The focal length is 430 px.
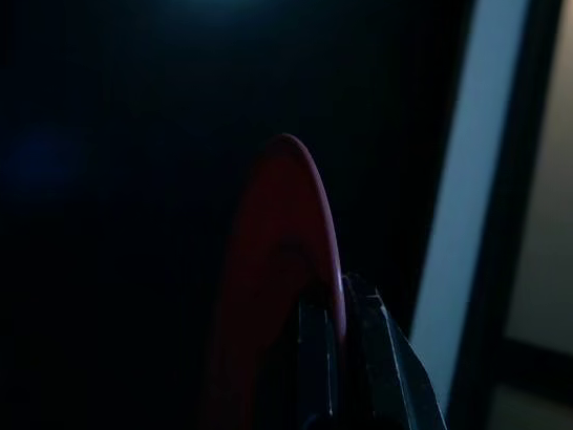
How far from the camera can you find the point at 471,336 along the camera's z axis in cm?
85.1

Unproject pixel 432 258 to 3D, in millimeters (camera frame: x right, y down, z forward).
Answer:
(281, 84, 810)

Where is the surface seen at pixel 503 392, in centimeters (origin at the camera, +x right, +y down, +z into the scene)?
(41.7, 34.3, 80.2)

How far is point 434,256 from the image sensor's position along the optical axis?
812 mm

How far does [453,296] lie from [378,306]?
0.821 meters

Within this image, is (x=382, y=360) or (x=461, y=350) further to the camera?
(x=461, y=350)

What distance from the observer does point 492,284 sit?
84.7cm

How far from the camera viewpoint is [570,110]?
2.653 feet

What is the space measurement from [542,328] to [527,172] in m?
0.307

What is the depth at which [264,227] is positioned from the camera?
17.2 centimetres

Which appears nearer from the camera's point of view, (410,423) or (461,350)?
(410,423)

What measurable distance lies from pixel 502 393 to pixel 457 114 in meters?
0.548

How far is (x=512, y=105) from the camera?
901 mm

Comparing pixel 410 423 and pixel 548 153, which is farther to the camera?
pixel 548 153

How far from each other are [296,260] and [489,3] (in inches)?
37.72

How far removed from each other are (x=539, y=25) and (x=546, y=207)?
409mm

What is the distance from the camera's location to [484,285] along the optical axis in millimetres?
854

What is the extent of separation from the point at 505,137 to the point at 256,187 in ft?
2.867

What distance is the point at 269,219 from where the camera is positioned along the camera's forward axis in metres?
0.168

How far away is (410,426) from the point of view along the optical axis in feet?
0.212

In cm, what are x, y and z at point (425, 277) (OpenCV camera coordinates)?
(26.5, 11.9, 80.5)
